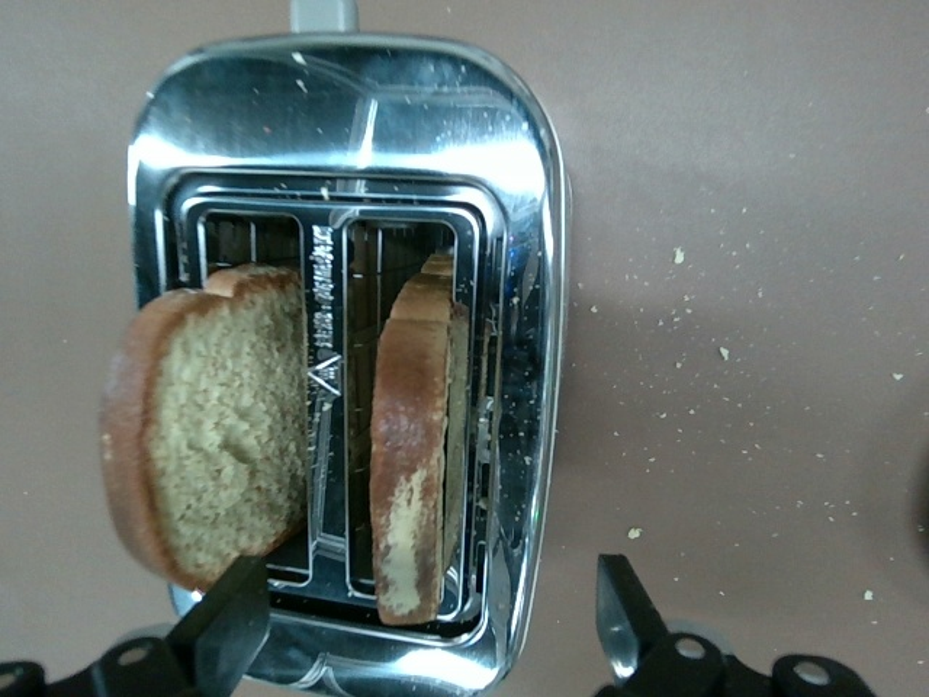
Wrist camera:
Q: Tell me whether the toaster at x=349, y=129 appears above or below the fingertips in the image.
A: above
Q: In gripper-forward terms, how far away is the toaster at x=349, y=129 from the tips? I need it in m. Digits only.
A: 0.018
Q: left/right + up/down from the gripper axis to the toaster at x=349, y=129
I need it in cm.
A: left by 2.6 and up by 13.0
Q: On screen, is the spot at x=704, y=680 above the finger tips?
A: no
